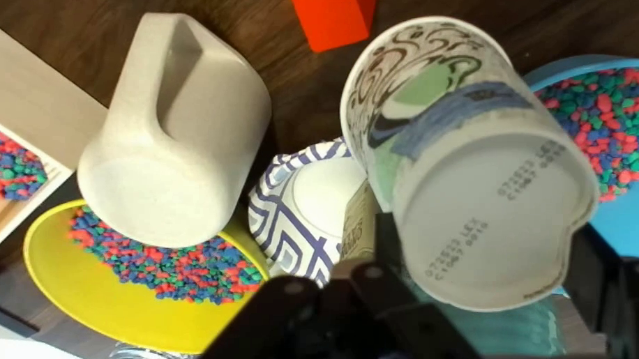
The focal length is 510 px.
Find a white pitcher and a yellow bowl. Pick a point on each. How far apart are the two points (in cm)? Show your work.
White pitcher: pixel (171, 151), depth ≈ 25.0 cm
Yellow bowl: pixel (159, 323), depth ≈ 44.1 cm
Offset across the image ≈ 16.6 cm
Depth offset = 44.1 − 25.0 = 19.1 cm
Total distance = √(offset across the image² + depth offset²) = √(16.6² + 19.1²) = 25.3 cm
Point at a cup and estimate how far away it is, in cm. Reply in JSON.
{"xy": [482, 177], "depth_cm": 14.8}
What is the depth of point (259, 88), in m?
0.326
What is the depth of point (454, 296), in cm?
16.1
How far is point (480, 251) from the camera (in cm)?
15.7
